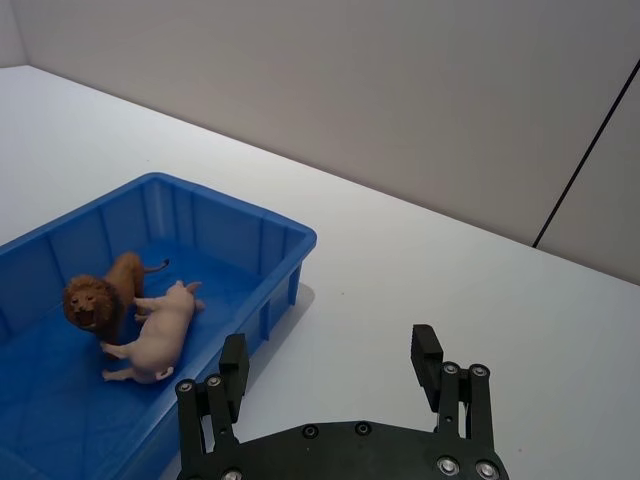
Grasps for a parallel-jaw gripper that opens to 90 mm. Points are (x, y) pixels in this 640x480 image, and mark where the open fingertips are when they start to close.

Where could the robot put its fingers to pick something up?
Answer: [[51, 325], [129, 326]]

